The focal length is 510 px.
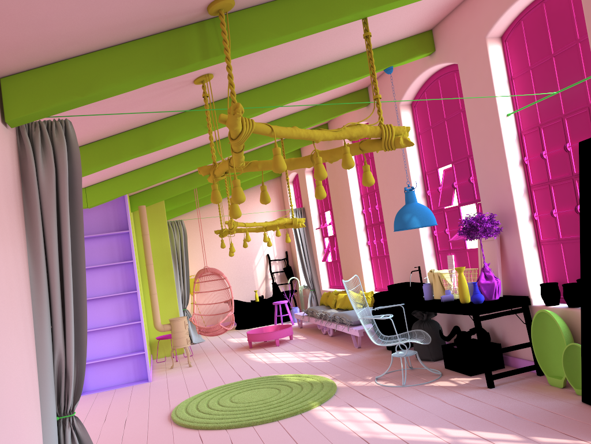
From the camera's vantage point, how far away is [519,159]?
5.46m

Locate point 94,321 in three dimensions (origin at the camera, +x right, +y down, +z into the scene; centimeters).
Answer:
(-311, 145, 791)

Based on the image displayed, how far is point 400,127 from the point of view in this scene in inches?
156

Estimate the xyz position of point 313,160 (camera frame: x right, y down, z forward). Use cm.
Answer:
(15, -58, 444)

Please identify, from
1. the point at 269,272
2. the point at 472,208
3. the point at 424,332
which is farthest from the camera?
the point at 269,272

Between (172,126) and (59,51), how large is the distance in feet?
7.48

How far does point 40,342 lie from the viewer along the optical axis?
330 cm

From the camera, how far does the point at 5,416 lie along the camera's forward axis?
252 cm

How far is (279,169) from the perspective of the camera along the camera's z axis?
11.2 feet

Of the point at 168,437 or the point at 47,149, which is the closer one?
the point at 47,149

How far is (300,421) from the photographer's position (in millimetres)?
4924

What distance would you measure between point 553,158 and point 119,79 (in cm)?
410

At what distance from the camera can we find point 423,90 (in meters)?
7.14

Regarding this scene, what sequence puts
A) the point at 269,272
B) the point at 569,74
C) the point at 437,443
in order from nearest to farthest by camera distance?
the point at 437,443 < the point at 569,74 < the point at 269,272

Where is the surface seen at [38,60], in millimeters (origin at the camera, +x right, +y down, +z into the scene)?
(-1592, -1038, 3176)

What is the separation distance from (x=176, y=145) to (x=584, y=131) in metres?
4.79

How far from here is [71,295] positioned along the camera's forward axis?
3.41 meters

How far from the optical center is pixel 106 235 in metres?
8.05

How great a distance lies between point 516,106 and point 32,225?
4.78 m

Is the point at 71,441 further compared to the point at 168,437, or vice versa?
the point at 168,437

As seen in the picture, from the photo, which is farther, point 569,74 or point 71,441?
point 569,74

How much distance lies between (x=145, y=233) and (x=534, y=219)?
6064 mm

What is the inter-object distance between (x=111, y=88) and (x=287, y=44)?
1963 millimetres
